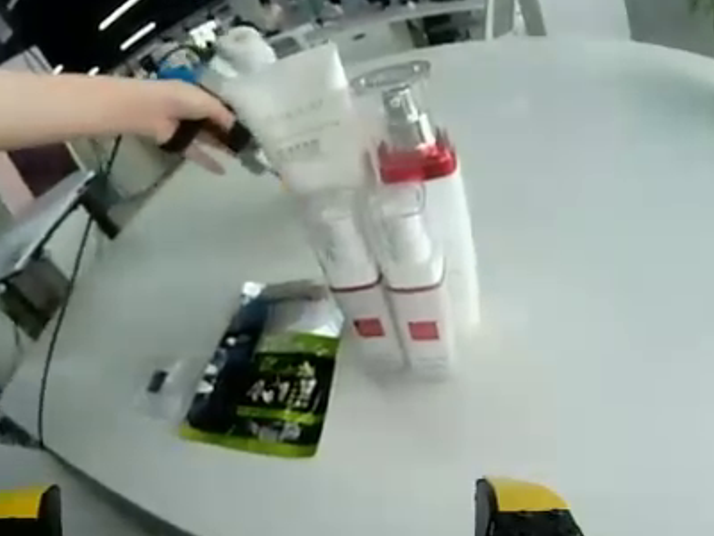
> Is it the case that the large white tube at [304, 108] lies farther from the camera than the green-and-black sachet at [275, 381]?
no
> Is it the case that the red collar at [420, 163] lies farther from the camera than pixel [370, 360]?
no
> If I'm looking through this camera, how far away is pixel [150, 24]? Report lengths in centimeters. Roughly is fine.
331 cm
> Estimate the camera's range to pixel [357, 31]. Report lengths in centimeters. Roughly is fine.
208 cm
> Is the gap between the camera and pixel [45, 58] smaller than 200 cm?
no
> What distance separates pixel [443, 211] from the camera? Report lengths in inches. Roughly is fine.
7 in
